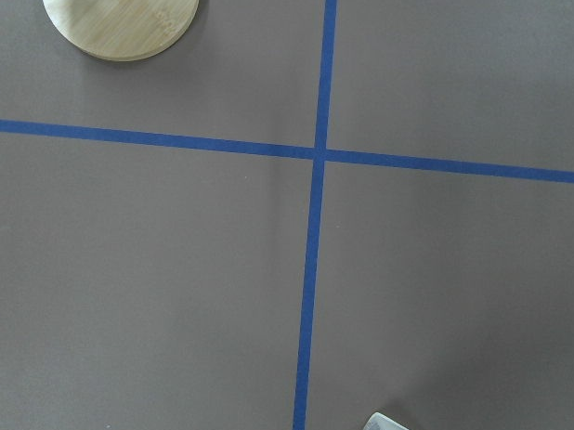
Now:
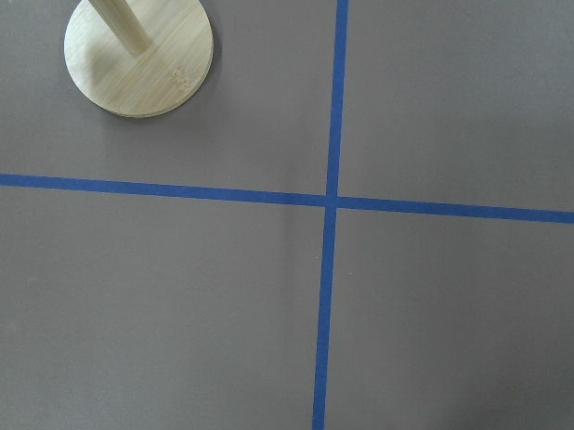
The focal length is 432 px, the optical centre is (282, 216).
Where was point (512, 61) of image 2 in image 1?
[504, 18]
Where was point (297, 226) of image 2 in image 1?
[284, 178]
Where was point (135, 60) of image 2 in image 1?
[116, 0]
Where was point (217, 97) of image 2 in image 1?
[203, 43]
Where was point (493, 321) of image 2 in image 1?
[478, 277]
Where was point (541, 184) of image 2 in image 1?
[528, 142]
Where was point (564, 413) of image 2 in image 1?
[543, 367]
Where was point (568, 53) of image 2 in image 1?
[560, 12]
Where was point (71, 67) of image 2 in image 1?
[49, 5]
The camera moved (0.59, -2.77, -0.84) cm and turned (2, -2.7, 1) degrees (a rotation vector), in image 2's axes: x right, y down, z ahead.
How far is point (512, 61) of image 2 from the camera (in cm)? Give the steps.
Same point in image 1: (504, 18)
Lens distortion: small
Corrected for the turn = (504, 18) rotated by (-2, 2.7, -1) degrees = (523, 27)
Shift in y = 27 - 61 = -34 px
Pixels from centre = 27 - 216 = -189 px
Depth = (focal length * move down - pixels from centre * move ahead) / shift = (432 * (-2.77) - (-189) * (-0.84)) / (-34) = (-1196.64 - 158.76) / (-34) = -1355.4 / (-34) = 39.9 cm
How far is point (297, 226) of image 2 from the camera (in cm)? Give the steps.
Same point in image 1: (284, 178)
Lens distortion: small
Corrected for the turn = (284, 178) rotated by (-2, 2.7, -1) degrees = (304, 193)
Shift in y = 193 - 226 = -33 px
Pixels from centre = 193 - 216 = -23 px
Depth = (focal length * move down - pixels from centre * move ahead) / shift = (432 * (-2.77) - (-23) * (-0.84)) / (-33) = (-1196.64 - 19.32) / (-33) = -1215.96 / (-33) = 36.8 cm
